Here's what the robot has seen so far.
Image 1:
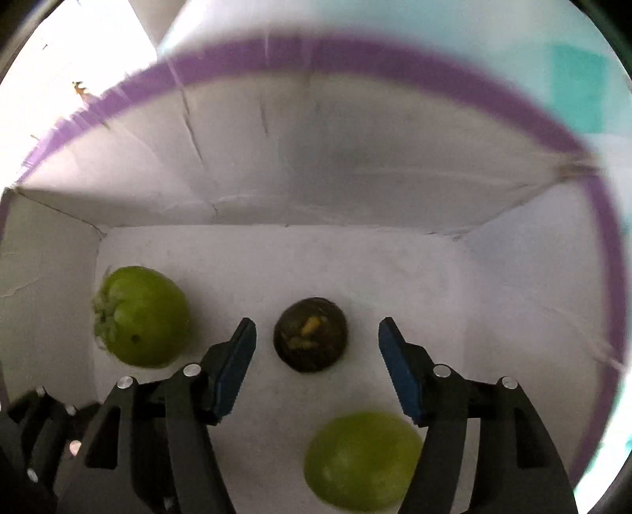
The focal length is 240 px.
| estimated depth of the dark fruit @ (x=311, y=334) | 12 cm |
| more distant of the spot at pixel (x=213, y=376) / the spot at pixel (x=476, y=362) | the spot at pixel (x=476, y=362) |
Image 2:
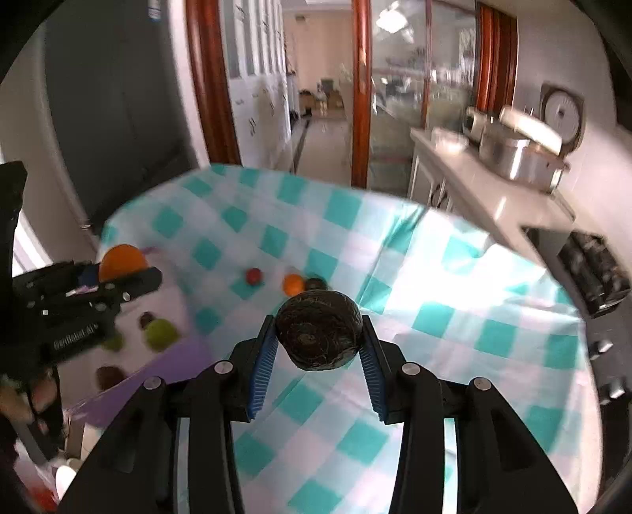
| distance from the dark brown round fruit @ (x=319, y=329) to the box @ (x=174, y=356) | 25 cm |
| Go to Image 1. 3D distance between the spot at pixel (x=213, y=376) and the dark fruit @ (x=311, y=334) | 6 cm |
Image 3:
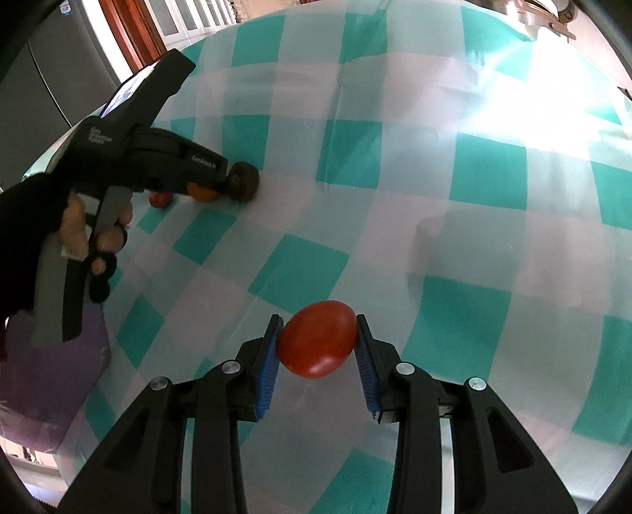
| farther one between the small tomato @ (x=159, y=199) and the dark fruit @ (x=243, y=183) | the small tomato |
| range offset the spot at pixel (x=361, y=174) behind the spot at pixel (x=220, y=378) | 12 cm |
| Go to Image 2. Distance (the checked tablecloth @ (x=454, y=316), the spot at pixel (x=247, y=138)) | 167 cm |
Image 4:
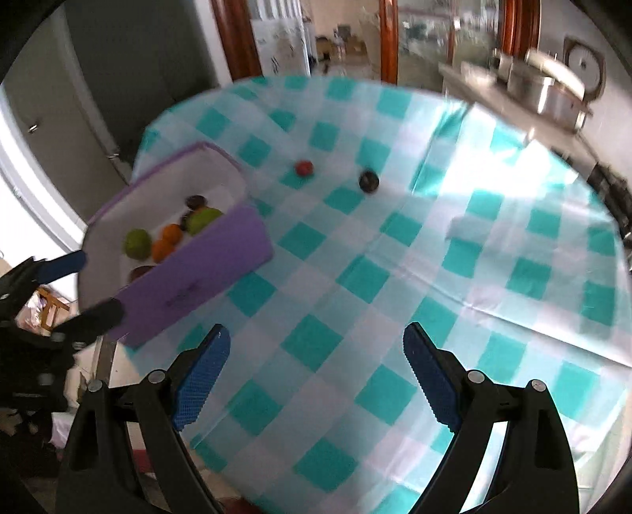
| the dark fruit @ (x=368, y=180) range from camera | 40 cm |
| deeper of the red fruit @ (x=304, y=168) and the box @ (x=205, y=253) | the red fruit |
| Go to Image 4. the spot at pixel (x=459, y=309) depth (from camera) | 29 cm |
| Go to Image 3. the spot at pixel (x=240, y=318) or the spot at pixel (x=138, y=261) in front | the spot at pixel (x=240, y=318) |
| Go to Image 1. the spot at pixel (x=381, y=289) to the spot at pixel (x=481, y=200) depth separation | 5 cm |
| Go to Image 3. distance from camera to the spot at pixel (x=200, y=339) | 16 cm |
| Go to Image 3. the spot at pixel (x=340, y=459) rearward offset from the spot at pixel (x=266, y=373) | 2 cm |
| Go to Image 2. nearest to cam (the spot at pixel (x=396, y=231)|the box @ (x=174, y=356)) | the box @ (x=174, y=356) |
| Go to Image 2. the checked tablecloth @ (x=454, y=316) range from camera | 33 cm |
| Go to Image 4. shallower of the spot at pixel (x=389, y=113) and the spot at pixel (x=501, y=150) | the spot at pixel (x=501, y=150) |
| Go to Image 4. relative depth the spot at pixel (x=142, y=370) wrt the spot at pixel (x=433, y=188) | -10 cm |
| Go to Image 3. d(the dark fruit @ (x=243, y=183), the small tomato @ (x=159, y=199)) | 14 cm |
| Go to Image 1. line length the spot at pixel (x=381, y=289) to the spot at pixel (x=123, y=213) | 18 cm |
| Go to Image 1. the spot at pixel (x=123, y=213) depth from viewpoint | 13 cm |
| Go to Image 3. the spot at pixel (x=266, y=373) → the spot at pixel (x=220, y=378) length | 2 cm |
